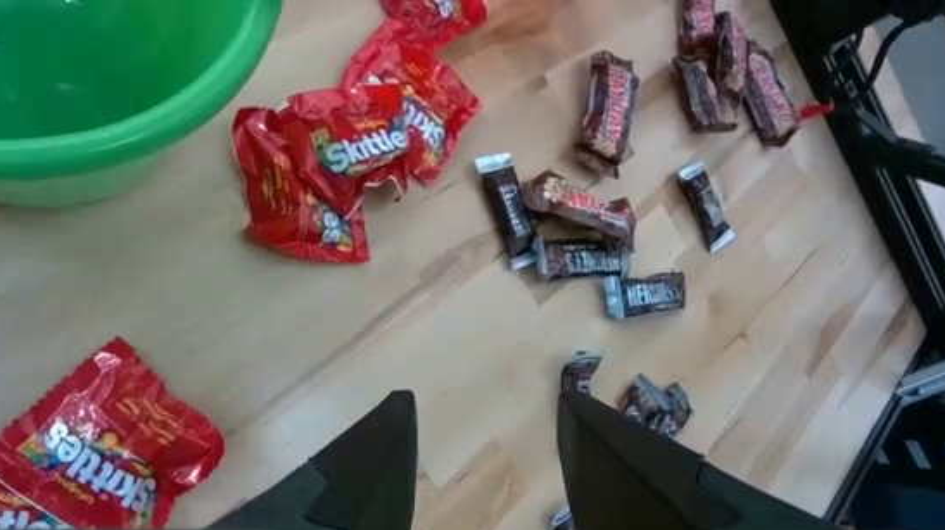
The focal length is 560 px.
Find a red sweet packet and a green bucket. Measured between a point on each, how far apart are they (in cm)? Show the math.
Red sweet packet: at (109, 447), depth ≈ 24.1 cm
Green bucket: at (44, 92), depth ≈ 25.6 cm
Difference in the image plane ≈ 16.6 cm
Depth difference = 25.6 - 24.1 = 1.5 cm
Distance = sqrt(difference in the image plane^2 + depth difference^2) = sqrt(16.6^2 + 1.5^2) = 16.7 cm
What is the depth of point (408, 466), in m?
0.09
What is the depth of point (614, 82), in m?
0.40
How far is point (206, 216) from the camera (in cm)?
28.5
